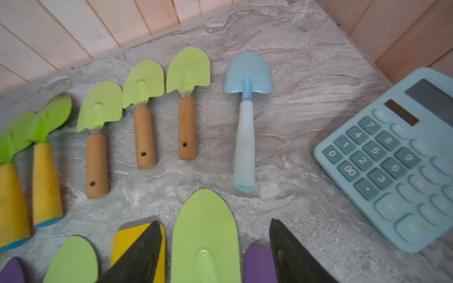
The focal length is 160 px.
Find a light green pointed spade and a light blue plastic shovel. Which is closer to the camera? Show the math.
Light green pointed spade: at (205, 250), depth ~ 16.9 cm
Light blue plastic shovel: at (247, 75), depth ~ 22.2 cm
Comparison: 16.9 < 22.2
Closer: light green pointed spade
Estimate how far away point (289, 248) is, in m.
0.071
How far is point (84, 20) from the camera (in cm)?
27.8
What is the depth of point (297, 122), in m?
0.212
